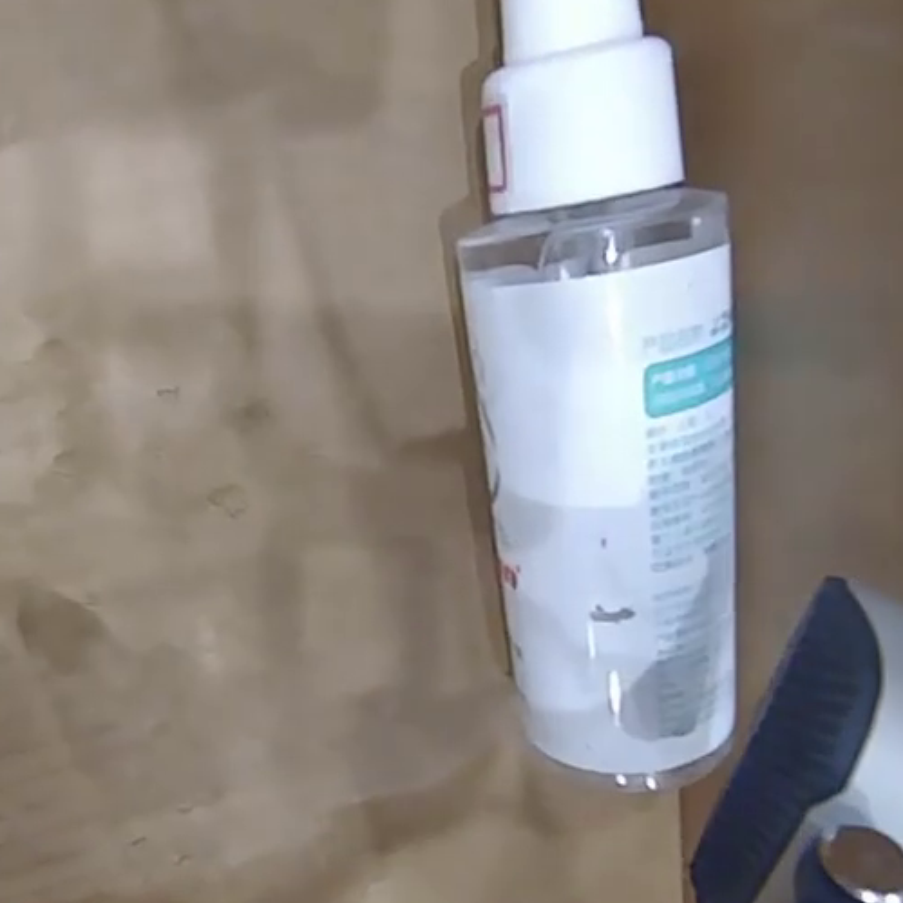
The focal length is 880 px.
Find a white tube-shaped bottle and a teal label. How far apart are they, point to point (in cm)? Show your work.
White tube-shaped bottle: pixel (598, 272), depth: about 12.2 cm
Teal label: pixel (679, 384), depth: about 12.9 cm
Gap in the image plane: about 2.0 cm
Depth gap = 12.9 - 12.2 = 0.7 cm
Total distance = sqrt(gap in the image plane^2 + depth gap^2) = sqrt(2.0^2 + 0.7^2) = 2.1 cm
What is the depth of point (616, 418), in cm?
13.0
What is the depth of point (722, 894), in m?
0.090
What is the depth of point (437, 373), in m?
0.155
